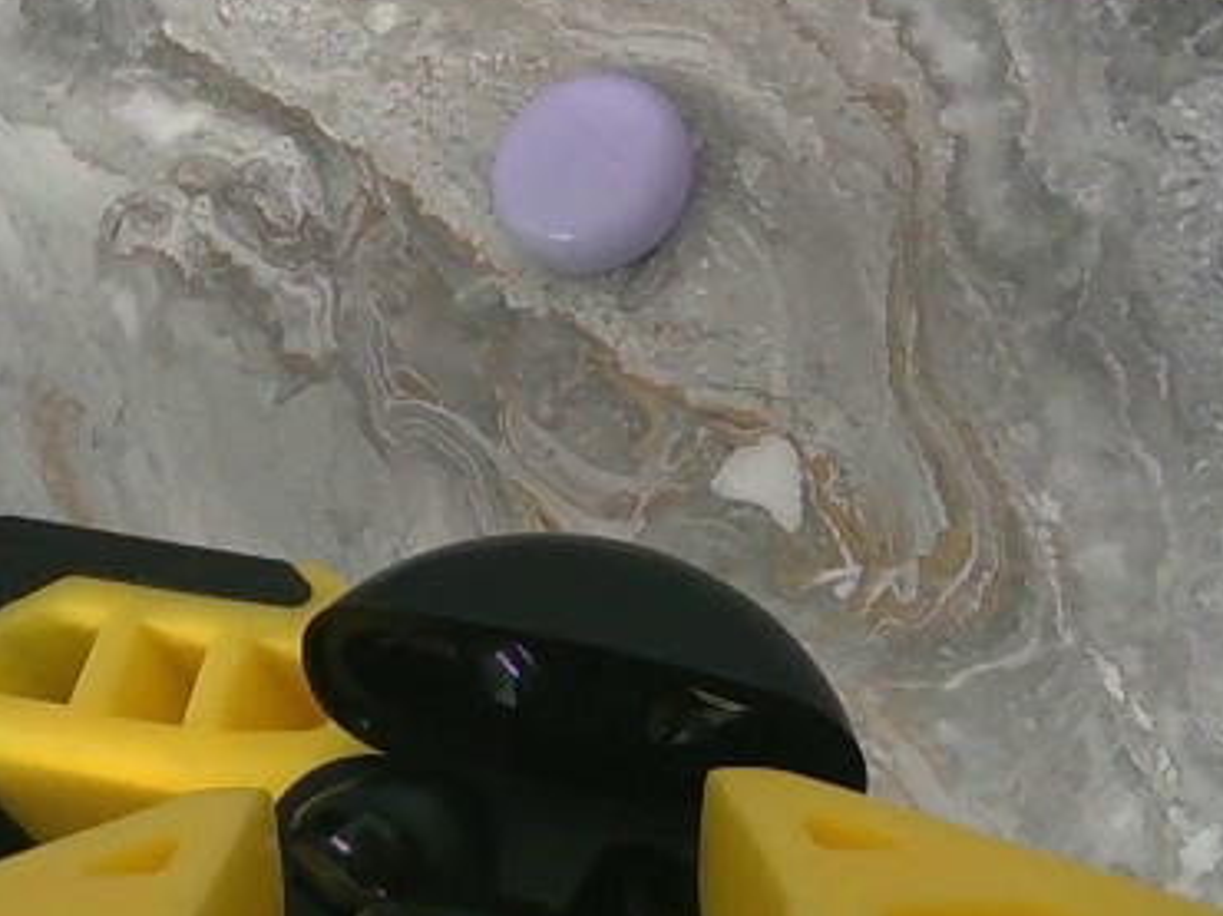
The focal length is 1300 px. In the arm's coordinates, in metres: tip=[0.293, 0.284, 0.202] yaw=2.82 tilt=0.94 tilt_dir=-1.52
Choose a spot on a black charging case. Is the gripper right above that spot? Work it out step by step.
Black charging case: at (576, 679)
Spot straight below the gripper: (561, 843)
Gap right in the picture ≈ 0.003 m
Gap up in the picture ≈ 0.012 m
Picture right, in the arm's axes = (cos(yaw), sin(yaw)) = (cos(2.82), sin(2.82)) = (-0.949, 0.316)
Picture up, in the arm's axes = (-sin(yaw), cos(yaw)) = (-0.316, -0.949)
Move = gap right * picture right + gap up * picture up = 0.003 * (-0.949, 0.316) + 0.012 * (-0.316, -0.949) = (-0.007, -0.010) m
Goal = tip + move = (0.293, 0.284) + (-0.007, -0.010) = (0.286, 0.274) m
Length of the move = sqrt((-0.007)^2 + (-0.010)^2) = 0.012 m
Lined up (within 0.02 m)? 0.012 < 0.02, so yes
